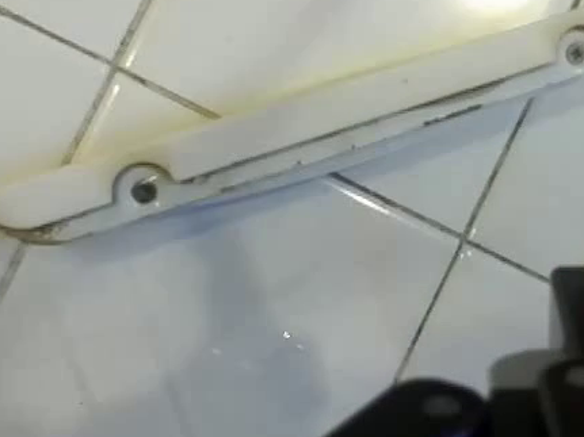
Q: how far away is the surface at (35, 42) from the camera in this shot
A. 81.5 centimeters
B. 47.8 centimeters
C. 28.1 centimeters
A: C
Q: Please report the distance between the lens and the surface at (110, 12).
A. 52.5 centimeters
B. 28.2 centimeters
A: B
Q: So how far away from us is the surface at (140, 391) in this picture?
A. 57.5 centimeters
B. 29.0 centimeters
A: B
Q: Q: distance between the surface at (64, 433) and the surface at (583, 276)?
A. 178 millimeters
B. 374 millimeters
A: A
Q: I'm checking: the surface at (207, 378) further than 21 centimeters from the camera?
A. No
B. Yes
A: B
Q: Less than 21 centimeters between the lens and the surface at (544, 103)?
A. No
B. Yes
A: A
